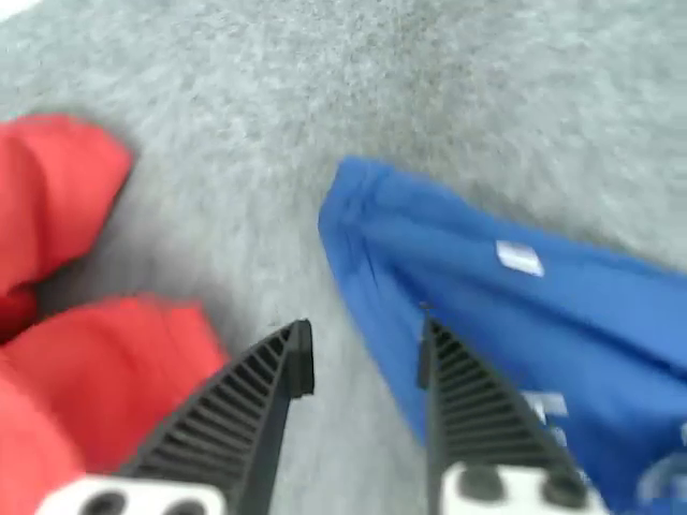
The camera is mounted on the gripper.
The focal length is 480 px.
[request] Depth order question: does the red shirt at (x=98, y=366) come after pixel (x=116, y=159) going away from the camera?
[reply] No
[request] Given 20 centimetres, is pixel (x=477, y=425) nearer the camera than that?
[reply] Yes
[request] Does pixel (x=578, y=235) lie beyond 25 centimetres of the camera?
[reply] No
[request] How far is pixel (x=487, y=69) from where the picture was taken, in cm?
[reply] Around 20.3 centimetres
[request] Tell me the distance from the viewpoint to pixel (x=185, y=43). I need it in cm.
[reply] Around 22.3 centimetres
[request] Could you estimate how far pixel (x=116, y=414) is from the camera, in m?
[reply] Around 0.161 metres
